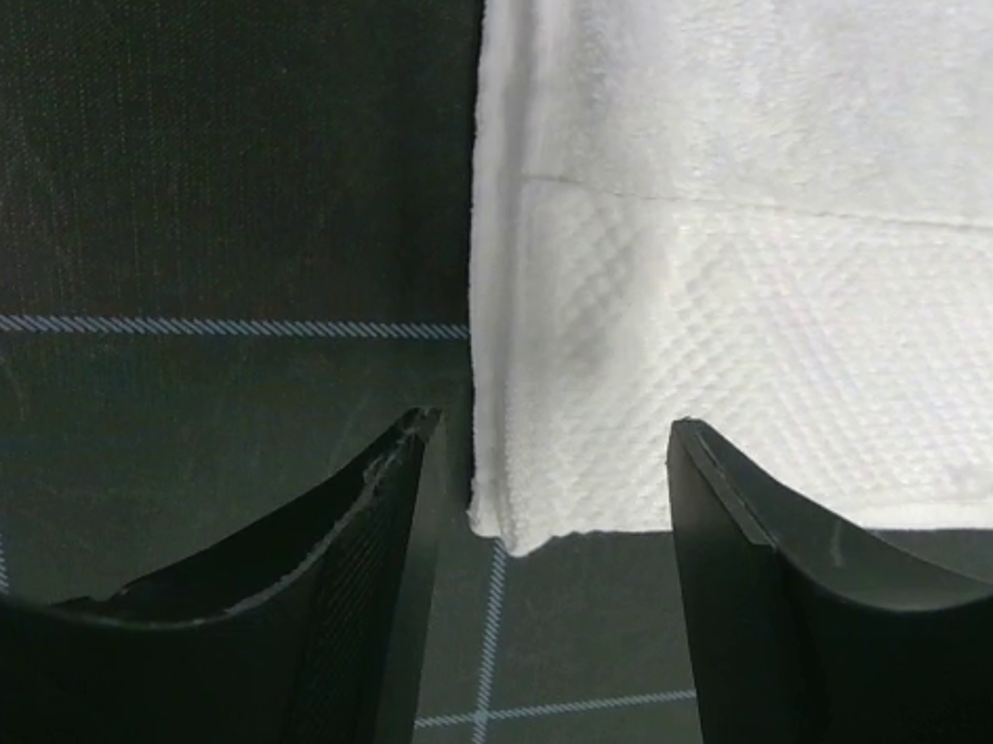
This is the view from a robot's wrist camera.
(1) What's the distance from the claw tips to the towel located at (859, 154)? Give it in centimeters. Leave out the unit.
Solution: 8.7
